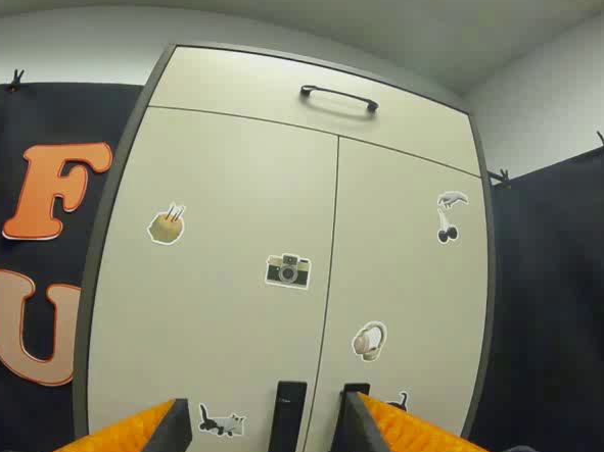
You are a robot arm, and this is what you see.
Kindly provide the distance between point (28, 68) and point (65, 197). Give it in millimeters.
I get 741 millimeters.
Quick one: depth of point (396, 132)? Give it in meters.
It's 0.459 meters away.
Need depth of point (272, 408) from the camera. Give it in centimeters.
Estimated at 30.6 centimeters.
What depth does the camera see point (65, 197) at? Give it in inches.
Somewhere near 26.7 inches.
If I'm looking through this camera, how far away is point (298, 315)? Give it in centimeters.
It's roughly 34.3 centimeters from the lens.
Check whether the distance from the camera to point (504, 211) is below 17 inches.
nope
